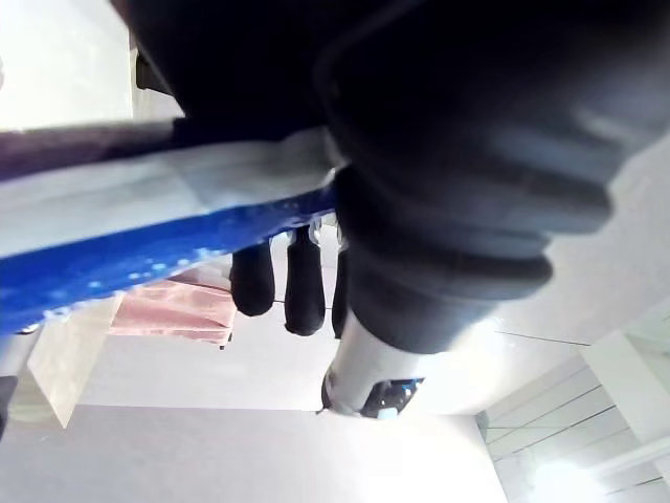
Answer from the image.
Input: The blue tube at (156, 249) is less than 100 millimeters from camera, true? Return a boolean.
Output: True
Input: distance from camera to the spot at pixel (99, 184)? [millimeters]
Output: The camera is 77 millimeters from the spot at pixel (99, 184).
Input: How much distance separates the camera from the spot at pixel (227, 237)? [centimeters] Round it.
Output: The spot at pixel (227, 237) sits about 9 centimeters away.
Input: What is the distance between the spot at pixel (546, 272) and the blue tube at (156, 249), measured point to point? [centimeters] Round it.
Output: ~14 centimeters
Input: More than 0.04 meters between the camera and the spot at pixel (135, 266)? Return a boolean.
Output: True
